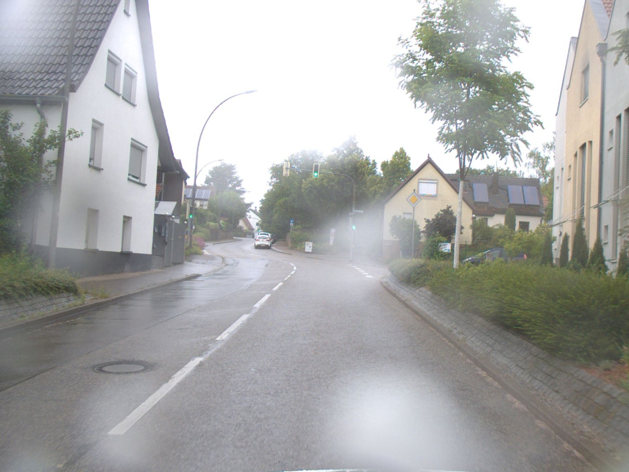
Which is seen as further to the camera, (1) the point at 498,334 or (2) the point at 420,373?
(1) the point at 498,334

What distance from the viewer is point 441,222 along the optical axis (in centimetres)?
4524

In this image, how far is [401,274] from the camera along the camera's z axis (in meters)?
18.3

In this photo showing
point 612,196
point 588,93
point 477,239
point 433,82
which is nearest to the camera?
point 433,82

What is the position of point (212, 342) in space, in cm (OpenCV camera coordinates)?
(-142, 141, 905)

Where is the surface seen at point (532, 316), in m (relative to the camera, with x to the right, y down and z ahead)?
(2.38, 0.84, 6.95)

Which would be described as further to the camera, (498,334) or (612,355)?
(498,334)

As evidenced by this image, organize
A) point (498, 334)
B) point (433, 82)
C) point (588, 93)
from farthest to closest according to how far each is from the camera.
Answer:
1. point (588, 93)
2. point (433, 82)
3. point (498, 334)

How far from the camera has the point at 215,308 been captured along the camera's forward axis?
522 inches

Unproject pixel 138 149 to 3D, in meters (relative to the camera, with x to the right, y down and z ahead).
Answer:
(-5.84, -2.73, 21.74)

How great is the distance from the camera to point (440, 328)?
10.5m

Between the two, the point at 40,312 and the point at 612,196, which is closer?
the point at 40,312

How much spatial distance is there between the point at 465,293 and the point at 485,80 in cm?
618

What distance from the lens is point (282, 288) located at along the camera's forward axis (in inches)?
735

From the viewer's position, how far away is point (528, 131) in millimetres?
15061

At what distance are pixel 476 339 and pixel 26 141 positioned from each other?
12.5m

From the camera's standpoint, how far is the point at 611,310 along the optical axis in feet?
20.8

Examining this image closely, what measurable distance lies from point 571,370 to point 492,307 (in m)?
2.35

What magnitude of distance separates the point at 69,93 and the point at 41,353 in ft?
22.7

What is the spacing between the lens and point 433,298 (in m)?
13.1

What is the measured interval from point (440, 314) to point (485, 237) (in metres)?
33.1

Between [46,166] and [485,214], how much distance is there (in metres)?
41.3

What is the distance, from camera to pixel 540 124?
15621 millimetres
